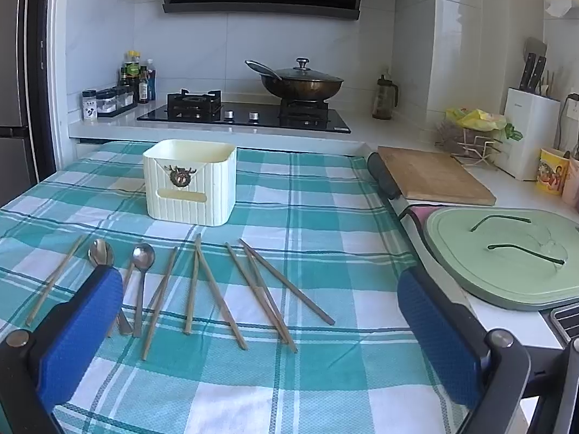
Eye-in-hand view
[request] Moving the wok at (299,82) toward the wooden cutting board at (422,175): is that a move to the left or to the right in this view? Answer in JSON.
[reply] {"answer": "right"}
[request] From this view, does the cream utensil holder at (190,177) appear wider than 370 millimetres? Answer in JSON.
[reply] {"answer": false}
[request] When the wooden cutting board at (422,175) is moved to the metal spoon at (142,253), is the motion up or down in the image? Answer in JSON.
[reply] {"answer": "down"}
[request] Toward the wok at (299,82), how far does the cream utensil holder at (190,177) need to go in each camera direction: left/right, up/down, forward/back? Report lengths in mm. Positive means right and down and forward. Answer in JSON.
[reply] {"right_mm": 260, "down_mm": -316, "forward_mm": 556}
[request] Answer right or left: where is the wooden cutting board at (422,175) relative to the metal spoon at (142,253) in the photo? Answer in JSON.
[reply] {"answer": "right"}
